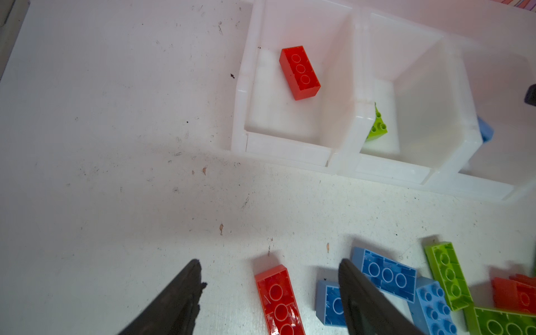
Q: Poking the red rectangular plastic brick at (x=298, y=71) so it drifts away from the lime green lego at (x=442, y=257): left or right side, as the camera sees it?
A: right
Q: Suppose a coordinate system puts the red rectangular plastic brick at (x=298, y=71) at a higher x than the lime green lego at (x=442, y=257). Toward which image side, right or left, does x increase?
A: left
